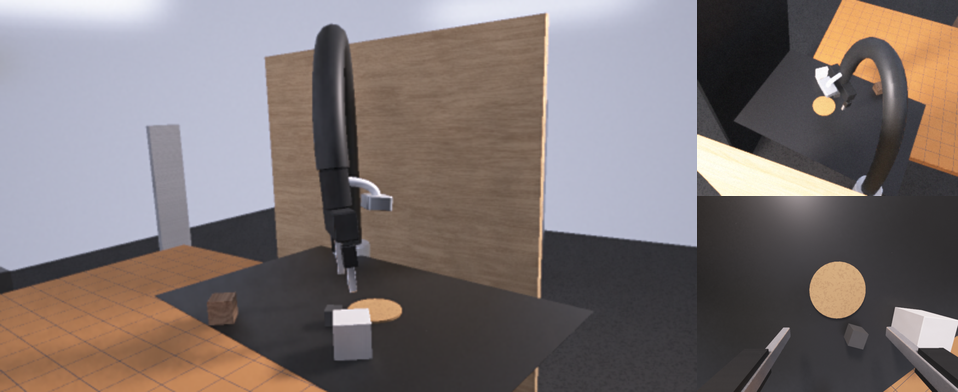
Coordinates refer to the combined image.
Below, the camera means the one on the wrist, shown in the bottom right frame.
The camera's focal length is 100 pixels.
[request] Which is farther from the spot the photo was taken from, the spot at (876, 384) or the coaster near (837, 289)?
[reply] The spot at (876, 384)
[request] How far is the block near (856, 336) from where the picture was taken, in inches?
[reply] ~5.9 inches
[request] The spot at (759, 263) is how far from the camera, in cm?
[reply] ~15.1 centimetres
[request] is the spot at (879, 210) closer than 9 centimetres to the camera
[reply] No
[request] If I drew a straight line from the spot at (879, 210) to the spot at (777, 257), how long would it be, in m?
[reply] ~0.171 metres
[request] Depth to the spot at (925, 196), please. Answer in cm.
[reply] ~16.1 centimetres
